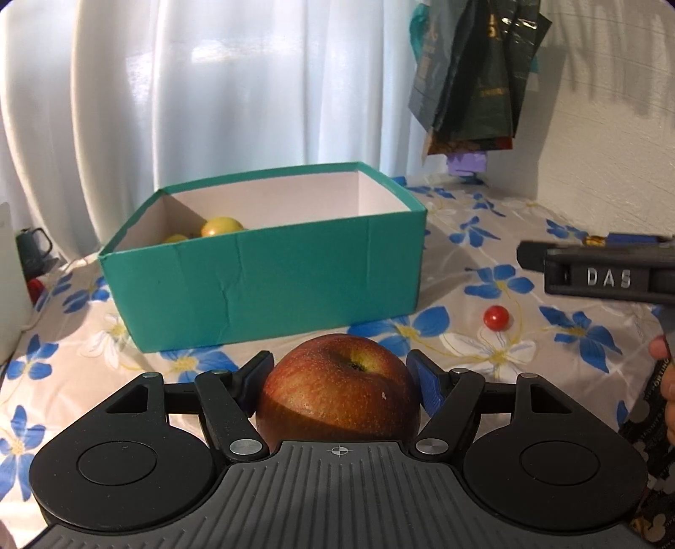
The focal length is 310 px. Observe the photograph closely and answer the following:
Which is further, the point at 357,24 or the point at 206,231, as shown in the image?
the point at 357,24

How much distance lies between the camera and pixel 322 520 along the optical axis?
0.041 m

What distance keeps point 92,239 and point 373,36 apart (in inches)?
27.40

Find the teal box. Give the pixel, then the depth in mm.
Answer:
(270, 279), 251 mm

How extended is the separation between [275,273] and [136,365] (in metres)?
0.161

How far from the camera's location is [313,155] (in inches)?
25.15

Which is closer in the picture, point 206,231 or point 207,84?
point 206,231

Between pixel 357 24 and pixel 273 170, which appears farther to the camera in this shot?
pixel 357 24

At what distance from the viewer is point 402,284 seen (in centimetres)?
28.7

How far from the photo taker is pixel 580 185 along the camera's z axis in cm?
49.4

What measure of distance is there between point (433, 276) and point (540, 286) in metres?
0.148

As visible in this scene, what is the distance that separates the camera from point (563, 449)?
50 millimetres

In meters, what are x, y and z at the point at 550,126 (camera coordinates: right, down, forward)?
(0.459, -0.330, 0.509)

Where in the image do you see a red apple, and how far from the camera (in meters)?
[338,389], 0.097 meters

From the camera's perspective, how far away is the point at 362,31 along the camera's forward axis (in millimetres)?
506

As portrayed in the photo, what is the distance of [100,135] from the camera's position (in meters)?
0.378

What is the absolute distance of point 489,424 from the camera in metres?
0.191

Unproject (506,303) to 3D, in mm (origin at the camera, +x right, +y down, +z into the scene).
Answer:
(190, 28, 320)

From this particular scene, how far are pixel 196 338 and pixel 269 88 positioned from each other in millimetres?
488

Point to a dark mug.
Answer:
(34, 249)
